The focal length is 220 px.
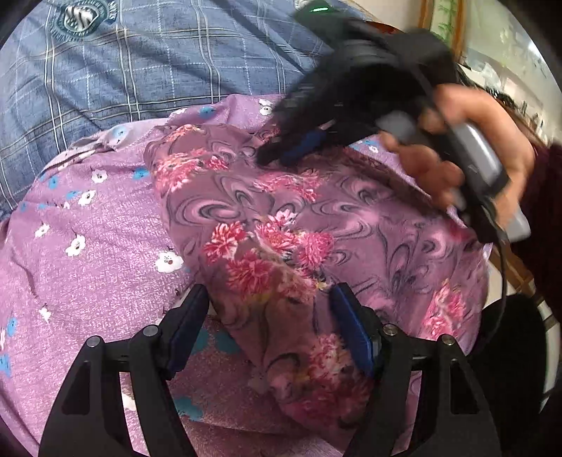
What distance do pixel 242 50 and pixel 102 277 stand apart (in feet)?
1.406

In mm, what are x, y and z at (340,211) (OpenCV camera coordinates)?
(48, -13, 142)

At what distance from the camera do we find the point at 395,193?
160 mm

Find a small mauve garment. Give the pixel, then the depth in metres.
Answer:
[281, 218], 0.132 metres

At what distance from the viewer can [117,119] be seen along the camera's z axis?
0.245m

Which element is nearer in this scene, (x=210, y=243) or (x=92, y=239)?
(x=210, y=243)

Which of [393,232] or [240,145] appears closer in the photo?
[393,232]

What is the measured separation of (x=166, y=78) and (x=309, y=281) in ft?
1.219

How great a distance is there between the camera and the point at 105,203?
0.560 ft

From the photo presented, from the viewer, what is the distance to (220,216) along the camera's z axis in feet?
0.381

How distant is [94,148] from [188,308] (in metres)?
0.287

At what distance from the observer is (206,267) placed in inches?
4.22

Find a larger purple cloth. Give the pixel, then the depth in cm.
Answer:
(87,228), 14.6 cm

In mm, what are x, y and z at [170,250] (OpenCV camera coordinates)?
(-73, 15, 148)

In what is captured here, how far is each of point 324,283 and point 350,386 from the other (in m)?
0.055

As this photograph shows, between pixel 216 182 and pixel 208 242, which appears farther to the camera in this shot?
pixel 216 182

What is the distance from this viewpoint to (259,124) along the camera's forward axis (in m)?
0.299

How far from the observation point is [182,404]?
73mm

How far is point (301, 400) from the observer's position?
0.227ft
